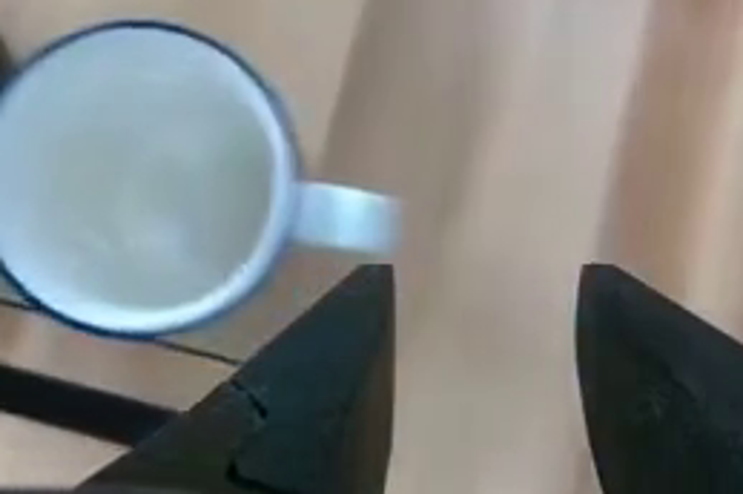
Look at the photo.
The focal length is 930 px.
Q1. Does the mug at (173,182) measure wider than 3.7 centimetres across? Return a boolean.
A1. True

